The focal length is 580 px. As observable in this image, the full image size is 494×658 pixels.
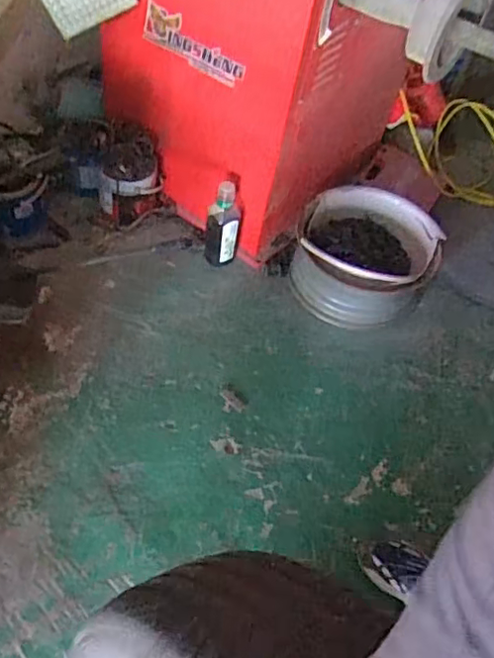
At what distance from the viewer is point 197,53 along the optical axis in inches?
51.31

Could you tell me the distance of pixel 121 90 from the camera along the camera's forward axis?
1511mm

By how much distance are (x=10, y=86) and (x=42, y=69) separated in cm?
9.7

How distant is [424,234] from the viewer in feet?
5.088

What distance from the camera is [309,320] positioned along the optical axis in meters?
1.490

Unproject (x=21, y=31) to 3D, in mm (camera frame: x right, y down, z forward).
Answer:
(-529, -694, 1337)

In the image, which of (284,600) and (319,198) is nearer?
(284,600)

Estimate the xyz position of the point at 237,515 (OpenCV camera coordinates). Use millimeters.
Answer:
(-23, 376, 1168)

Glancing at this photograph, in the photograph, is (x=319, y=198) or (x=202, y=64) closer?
(x=202, y=64)

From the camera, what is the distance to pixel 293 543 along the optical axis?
1.155 m

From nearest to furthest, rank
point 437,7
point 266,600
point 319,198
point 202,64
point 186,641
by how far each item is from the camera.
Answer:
point 186,641 < point 266,600 < point 437,7 < point 202,64 < point 319,198

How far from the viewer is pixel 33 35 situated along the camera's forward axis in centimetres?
134.9

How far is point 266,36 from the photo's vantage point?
1160 millimetres

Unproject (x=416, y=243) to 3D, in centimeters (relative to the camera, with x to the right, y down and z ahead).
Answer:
(42.7, -21.5, 155.1)

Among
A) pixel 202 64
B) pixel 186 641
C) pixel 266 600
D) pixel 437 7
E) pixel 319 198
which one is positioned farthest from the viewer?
pixel 319 198

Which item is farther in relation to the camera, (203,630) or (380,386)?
(380,386)

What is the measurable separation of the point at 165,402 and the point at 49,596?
0.460 metres

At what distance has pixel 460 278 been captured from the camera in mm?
1632

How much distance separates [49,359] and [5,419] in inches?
6.80

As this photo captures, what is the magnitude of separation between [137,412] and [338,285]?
1.878 feet

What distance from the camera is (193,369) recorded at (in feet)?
4.479

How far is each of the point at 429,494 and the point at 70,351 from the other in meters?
0.855

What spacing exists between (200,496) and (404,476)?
1.453ft
